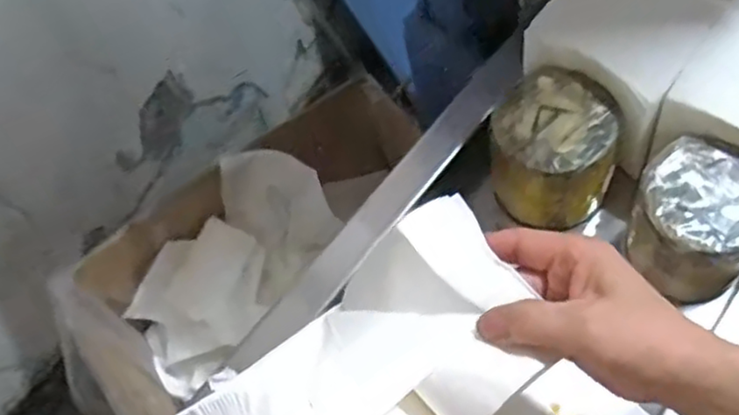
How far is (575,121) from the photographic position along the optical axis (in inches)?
19.75

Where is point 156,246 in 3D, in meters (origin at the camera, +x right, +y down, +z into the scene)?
(-0.245, 0.049, 0.884)

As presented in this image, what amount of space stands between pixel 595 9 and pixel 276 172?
1.367ft

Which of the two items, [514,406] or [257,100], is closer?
[514,406]

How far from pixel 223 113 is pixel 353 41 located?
311mm

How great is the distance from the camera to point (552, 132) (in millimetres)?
501

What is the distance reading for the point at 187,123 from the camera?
4.889ft

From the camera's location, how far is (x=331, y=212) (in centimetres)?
84.8

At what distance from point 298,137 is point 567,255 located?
52.1 cm

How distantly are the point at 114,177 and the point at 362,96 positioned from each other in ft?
2.470

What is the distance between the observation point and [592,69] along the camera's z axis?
519mm

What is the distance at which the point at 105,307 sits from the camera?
2.893 feet

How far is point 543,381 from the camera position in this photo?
1.560 ft

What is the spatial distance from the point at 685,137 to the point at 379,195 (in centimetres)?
23.7

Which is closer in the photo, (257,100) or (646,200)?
(646,200)

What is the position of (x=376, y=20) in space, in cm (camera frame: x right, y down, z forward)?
(2.3, -37.0, 143.6)

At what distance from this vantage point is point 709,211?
452 millimetres

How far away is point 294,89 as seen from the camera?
63.85 inches

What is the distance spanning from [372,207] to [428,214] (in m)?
0.193

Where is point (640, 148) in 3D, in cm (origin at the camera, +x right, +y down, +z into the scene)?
(20.9, -4.6, 51.2)
